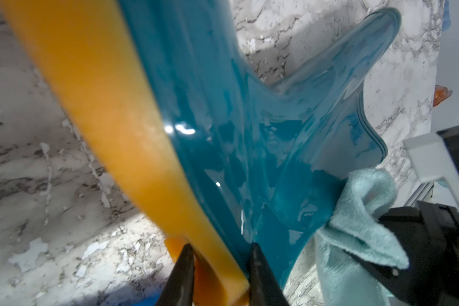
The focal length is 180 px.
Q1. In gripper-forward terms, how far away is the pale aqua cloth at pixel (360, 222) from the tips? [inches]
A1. About 1.7 inches, forward only.

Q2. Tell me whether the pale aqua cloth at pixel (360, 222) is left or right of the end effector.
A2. I'd say right.

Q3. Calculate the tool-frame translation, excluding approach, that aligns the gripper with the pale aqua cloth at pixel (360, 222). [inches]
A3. It's 4.7 inches to the right and 1.1 inches down.

